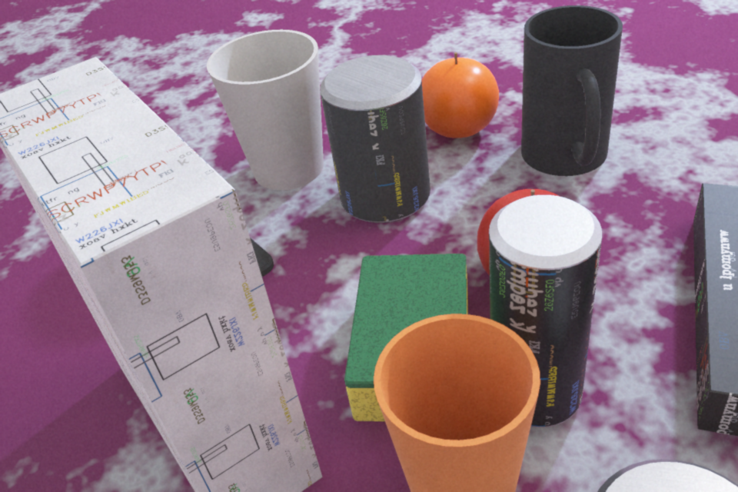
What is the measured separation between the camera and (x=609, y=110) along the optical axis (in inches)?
22.22

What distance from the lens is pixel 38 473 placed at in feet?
1.438

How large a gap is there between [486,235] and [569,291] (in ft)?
0.442

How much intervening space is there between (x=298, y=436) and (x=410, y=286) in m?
0.128

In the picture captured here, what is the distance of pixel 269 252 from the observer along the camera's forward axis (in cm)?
56.4

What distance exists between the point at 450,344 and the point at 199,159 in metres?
0.151

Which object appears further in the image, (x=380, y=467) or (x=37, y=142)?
(x=380, y=467)

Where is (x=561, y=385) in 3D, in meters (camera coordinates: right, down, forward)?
(0.104, 0.075, 0.392)

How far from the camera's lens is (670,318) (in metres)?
0.469

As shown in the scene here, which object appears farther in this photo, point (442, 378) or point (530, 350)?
point (442, 378)

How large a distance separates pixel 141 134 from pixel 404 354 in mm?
157

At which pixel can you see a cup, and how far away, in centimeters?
(273,105), 55.7 centimeters

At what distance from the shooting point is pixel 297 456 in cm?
38.8

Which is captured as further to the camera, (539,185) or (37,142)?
(539,185)

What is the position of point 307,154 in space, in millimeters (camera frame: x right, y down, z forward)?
(-51, -76, 604)

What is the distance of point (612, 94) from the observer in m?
0.557

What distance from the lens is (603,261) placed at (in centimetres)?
51.4

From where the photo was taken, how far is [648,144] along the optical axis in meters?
0.609
